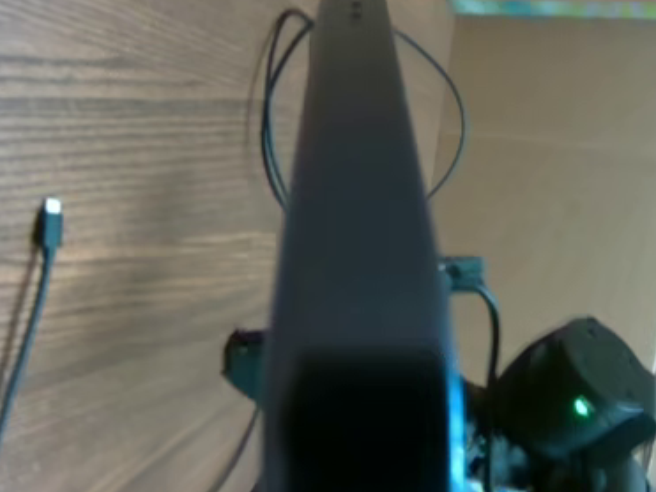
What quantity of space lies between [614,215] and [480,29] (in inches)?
15.85

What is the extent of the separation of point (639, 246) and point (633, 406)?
28.71 inches

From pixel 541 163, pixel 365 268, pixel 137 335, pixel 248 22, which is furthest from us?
pixel 541 163

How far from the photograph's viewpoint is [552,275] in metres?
0.986

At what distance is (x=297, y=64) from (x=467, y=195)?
1.869ft

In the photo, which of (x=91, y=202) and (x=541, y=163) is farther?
(x=541, y=163)

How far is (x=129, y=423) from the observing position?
43.0 cm

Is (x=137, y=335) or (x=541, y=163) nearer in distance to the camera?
(x=137, y=335)

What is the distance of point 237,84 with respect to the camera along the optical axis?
0.477 m

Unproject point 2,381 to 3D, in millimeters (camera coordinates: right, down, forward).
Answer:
(-180, 75, 330)

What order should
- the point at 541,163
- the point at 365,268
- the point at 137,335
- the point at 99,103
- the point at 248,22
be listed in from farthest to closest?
the point at 541,163
the point at 248,22
the point at 137,335
the point at 99,103
the point at 365,268

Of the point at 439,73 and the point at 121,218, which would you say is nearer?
the point at 121,218

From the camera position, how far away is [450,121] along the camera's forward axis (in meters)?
1.042

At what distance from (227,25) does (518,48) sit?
695 millimetres

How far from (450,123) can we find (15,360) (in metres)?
0.864

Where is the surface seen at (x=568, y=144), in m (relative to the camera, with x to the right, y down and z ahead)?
(0.412, -0.174, 0.958)

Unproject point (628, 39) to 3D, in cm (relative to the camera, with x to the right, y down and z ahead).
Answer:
(49.4, -33.9, 90.7)

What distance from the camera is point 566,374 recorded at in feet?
0.971

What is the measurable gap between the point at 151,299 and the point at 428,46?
671 mm

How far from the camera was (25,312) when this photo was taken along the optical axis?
0.334 m

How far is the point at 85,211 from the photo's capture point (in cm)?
36.0

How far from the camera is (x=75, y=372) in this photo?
37.5 cm

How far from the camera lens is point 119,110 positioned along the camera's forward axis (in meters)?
0.371
